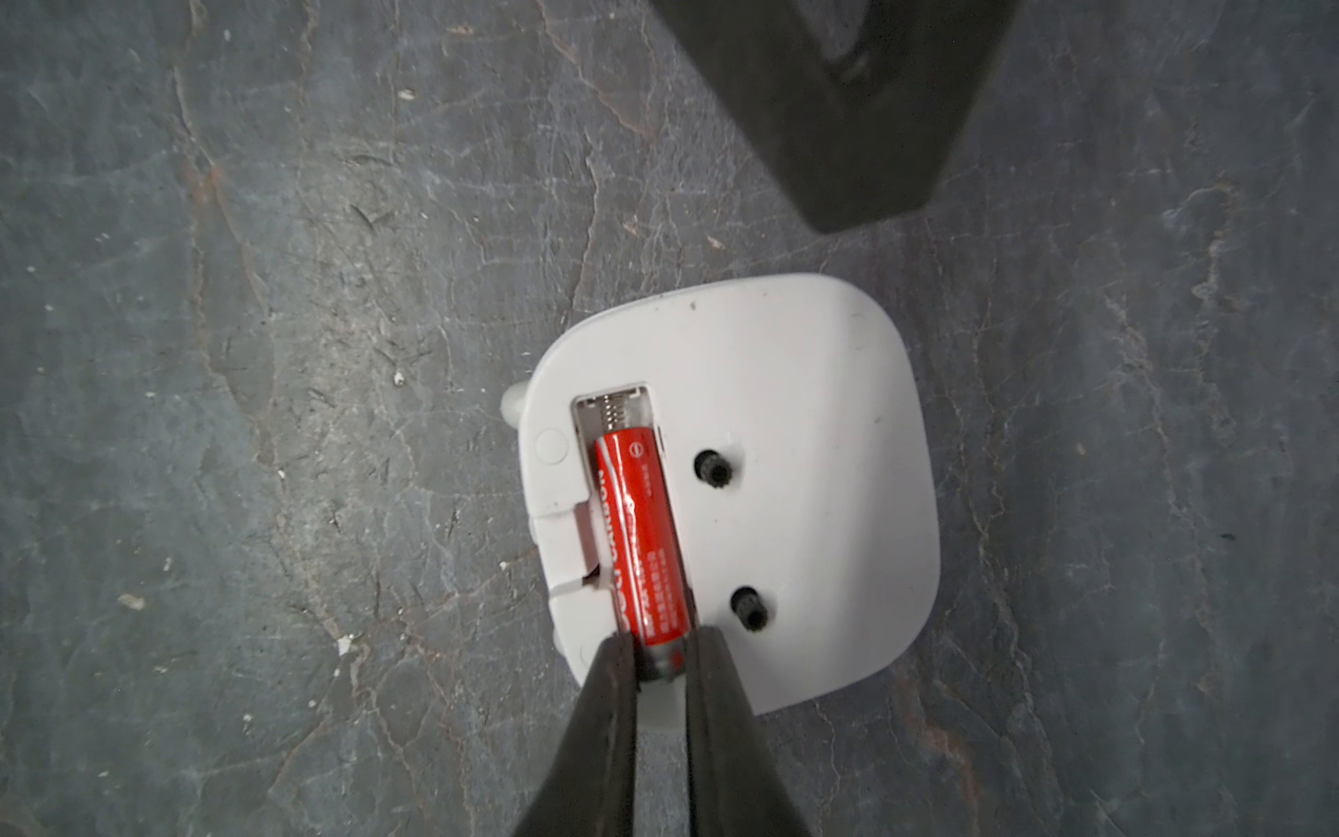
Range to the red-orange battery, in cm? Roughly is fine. It's about 10 centimeters away.
